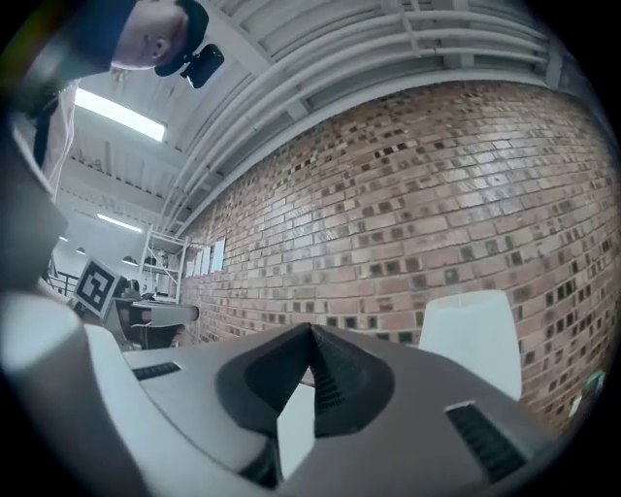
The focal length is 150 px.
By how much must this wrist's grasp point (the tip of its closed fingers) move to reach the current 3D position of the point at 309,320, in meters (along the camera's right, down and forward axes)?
(0.002, 0.259, 0.467)

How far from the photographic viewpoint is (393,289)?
0.442m

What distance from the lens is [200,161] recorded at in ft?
4.873

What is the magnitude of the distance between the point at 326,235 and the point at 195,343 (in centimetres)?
171.1

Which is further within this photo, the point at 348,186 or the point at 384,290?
the point at 348,186

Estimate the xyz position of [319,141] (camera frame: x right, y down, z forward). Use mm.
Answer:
(64, -706, 852)

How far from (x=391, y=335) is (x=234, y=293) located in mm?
929

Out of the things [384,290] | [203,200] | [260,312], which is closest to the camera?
[384,290]

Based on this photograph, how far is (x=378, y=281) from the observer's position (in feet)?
1.564

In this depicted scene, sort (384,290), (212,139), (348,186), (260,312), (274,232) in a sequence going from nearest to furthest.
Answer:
1. (384,290)
2. (348,186)
3. (260,312)
4. (274,232)
5. (212,139)

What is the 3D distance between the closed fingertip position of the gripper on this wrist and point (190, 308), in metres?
0.196

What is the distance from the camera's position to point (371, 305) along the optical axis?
1.533ft

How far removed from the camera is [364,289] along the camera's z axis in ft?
1.624

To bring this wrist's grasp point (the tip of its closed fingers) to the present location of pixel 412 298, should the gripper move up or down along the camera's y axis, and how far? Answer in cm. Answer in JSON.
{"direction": "down", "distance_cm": 11.5}

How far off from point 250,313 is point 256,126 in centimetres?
144.6

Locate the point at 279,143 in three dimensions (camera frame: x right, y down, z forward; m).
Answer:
(-0.270, -0.925, 1.131)

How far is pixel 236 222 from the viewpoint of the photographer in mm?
1126

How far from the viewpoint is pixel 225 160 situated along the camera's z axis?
5.252 feet

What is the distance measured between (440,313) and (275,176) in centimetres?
113.8

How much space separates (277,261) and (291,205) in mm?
328

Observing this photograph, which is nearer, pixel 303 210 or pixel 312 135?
pixel 303 210

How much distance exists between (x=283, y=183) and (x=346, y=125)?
1.857ft

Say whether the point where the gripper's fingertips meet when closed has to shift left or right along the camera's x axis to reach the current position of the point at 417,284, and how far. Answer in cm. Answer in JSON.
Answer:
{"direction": "right", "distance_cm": 35.6}

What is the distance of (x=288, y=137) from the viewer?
3.553 ft

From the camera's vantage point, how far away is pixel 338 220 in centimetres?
62.9

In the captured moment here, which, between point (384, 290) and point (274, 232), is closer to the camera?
point (384, 290)

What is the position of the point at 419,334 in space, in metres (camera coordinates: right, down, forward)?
(0.346, 0.278, 0.355)
